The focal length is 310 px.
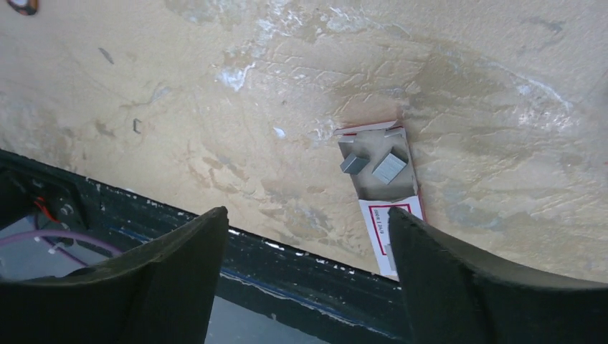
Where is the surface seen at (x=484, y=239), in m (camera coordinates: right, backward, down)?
(0.113, -0.200, 0.040)

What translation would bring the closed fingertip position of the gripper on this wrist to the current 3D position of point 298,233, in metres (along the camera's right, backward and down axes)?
(-0.008, -0.114, 0.022)

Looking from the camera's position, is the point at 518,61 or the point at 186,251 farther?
the point at 518,61

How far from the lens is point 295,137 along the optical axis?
21.2 cm

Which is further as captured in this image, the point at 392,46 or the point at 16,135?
the point at 16,135

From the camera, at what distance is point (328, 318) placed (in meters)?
0.294

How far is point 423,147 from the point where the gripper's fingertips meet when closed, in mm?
88

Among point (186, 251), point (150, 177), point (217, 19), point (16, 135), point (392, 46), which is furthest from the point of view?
point (16, 135)

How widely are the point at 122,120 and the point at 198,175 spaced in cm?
8.3

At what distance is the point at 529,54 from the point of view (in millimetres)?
141

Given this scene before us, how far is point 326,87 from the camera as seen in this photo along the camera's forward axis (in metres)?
0.185

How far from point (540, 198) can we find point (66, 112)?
15.23 inches

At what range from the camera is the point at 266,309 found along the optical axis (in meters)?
0.329

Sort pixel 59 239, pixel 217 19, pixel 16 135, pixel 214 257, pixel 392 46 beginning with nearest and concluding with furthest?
pixel 214 257 < pixel 392 46 < pixel 217 19 < pixel 16 135 < pixel 59 239

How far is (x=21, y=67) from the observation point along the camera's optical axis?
282 mm

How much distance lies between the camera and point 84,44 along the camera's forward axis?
0.782 ft

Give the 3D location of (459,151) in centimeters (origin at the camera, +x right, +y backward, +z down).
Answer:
(8.5, -17.6, -1.4)

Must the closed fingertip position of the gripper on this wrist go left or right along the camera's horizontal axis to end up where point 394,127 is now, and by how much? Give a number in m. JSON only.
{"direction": "right", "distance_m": 0.052}

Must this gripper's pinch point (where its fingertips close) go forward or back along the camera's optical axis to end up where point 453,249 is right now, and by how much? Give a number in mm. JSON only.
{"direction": "back", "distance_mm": 56}

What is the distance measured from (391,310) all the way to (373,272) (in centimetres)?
4.0

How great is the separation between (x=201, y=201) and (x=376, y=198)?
168 mm

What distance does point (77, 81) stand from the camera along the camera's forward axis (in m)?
0.264

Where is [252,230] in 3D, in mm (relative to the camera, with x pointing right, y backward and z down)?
(-52, -283, 49)

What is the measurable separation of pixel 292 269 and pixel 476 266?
0.224 m

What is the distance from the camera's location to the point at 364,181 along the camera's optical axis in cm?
20.5

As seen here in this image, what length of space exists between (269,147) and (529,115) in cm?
15.7

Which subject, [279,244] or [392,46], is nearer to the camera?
[392,46]
